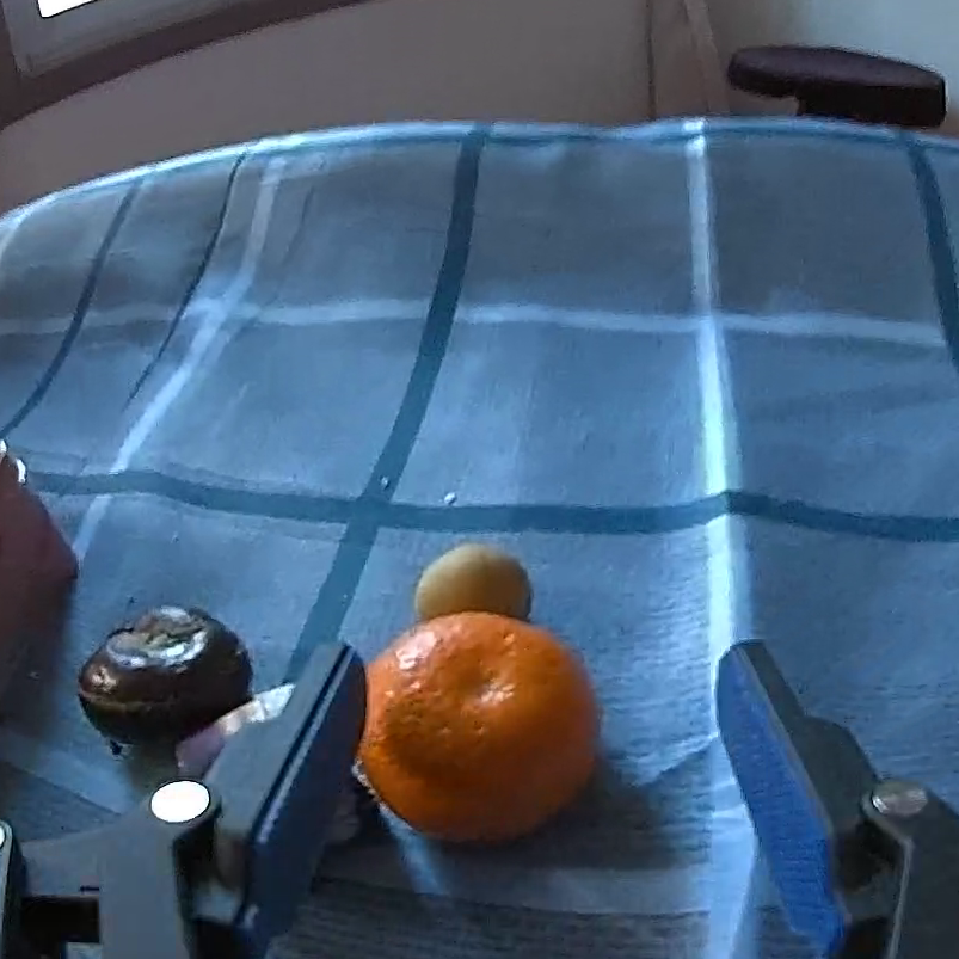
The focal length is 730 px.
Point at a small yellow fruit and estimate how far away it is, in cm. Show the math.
Location: (474, 577)
Endpoints: (418, 582), (529, 582)
Size in the image = 529 - 418 = 111 px
True size ~ 2.6 cm
Distance = focal length * true size / size in the image = 730 * 2.6 / 111 = 17.1 cm
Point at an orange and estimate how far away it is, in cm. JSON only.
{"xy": [481, 711], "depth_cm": 12.3}
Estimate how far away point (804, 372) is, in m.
0.24
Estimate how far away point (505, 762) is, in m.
0.12
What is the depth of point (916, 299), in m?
0.26
